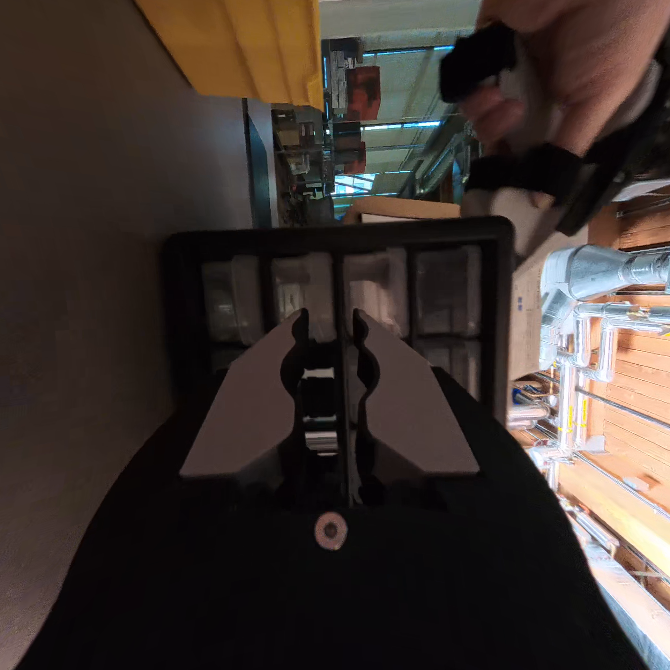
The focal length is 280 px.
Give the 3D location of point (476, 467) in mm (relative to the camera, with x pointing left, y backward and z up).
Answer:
(-32, -64, -30)

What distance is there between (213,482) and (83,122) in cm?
16.3

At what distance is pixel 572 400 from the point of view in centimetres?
256.7

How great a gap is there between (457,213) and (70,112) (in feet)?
1.48

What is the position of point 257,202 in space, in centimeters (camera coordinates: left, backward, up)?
(11.0, -40.1, 18.9)

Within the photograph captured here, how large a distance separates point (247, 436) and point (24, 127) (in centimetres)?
13.5

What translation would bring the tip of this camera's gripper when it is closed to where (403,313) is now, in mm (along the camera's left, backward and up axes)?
(-45, -25, 0)

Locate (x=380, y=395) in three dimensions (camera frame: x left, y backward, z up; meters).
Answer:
(-0.014, -0.083, -0.018)

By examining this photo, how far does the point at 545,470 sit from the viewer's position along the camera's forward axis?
9.092ft

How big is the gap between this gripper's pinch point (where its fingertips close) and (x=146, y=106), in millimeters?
165

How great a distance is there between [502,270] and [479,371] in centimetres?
6.4

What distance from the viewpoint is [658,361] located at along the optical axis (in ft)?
7.72

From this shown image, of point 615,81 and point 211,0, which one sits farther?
point 211,0

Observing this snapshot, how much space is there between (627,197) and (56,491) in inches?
136.14

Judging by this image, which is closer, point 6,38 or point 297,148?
point 6,38

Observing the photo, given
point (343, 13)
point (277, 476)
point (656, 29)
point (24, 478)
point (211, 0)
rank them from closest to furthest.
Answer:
point (277, 476) → point (24, 478) → point (656, 29) → point (211, 0) → point (343, 13)

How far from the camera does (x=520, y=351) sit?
55.4 centimetres

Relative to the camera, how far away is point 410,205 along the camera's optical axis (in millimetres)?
417

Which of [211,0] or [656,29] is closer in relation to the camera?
[656,29]

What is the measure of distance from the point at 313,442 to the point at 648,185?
290.2cm

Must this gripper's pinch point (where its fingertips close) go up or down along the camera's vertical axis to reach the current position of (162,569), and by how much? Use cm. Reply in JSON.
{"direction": "down", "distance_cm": 5.1}

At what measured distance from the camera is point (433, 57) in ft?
11.12

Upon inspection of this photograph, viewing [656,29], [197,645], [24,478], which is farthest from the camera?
[656,29]

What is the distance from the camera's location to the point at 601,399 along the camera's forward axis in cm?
236.5

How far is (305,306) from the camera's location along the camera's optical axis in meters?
0.18

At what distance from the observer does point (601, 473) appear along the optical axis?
8.224ft

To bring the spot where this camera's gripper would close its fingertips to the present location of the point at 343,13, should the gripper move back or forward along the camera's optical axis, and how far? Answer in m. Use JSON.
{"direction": "forward", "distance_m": 2.276}
